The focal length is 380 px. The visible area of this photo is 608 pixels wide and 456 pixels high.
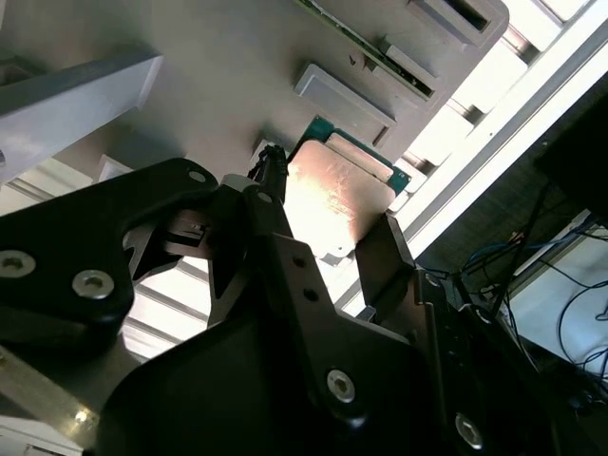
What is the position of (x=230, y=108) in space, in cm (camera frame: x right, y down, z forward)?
(-4.1, -6.6, 21.3)

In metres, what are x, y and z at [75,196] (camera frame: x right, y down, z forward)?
(-0.050, -0.006, 0.083)

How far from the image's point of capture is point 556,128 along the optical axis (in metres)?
1.05

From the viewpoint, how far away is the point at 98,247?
74 millimetres

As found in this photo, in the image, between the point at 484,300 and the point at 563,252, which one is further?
the point at 484,300

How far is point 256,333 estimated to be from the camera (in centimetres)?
7.7

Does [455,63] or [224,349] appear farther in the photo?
[455,63]

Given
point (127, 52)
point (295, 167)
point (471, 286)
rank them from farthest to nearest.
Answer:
point (471, 286), point (127, 52), point (295, 167)

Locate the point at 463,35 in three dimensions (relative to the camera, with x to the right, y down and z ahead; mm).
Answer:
(74, -88, 173)

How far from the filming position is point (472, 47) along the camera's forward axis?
19.1 centimetres

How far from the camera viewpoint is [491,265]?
119.5cm

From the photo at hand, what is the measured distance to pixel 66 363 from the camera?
6.2cm

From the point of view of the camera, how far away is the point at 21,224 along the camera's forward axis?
0.07m

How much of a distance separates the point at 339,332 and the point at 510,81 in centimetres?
19.8

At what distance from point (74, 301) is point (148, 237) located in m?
0.04

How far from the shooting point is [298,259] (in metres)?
0.09

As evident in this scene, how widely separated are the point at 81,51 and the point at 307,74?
0.403 feet

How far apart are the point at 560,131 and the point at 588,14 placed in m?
1.06

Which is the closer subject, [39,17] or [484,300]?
[39,17]

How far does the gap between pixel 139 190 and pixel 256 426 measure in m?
0.06

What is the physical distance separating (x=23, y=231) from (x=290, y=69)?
0.535 ft

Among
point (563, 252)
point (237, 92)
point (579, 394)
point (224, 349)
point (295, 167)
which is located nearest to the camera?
point (224, 349)

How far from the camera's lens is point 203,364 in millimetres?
66
